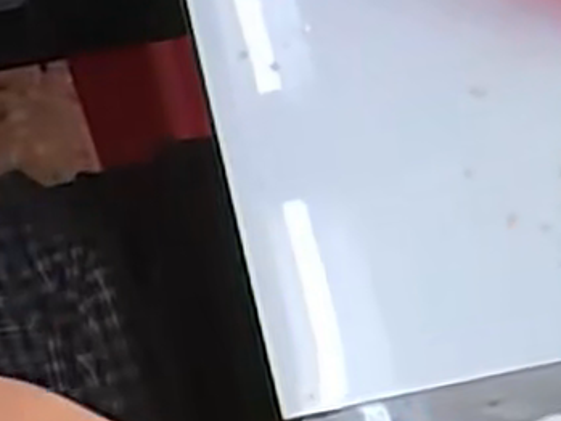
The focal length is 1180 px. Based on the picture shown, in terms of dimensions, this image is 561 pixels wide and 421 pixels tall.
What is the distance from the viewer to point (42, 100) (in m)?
1.16

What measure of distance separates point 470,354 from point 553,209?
0.148 ft

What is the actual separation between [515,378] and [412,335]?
2.7cm

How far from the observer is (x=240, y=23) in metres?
0.32

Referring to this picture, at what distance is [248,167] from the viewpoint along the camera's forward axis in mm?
309

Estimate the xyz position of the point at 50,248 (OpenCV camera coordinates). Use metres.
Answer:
(-0.094, 0.015, 0.477)

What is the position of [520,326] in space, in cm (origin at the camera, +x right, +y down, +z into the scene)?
(5.9, 2.9, 29.8)

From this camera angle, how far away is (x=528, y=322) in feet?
0.98

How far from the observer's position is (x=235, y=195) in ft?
1.01

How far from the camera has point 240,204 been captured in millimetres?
307

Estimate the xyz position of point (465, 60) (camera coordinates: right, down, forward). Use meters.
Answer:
(0.050, -0.041, 0.321)

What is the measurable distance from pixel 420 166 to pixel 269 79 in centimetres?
4.7

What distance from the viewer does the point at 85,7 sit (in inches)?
17.57

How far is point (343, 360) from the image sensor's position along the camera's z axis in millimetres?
291

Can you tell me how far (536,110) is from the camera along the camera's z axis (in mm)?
317
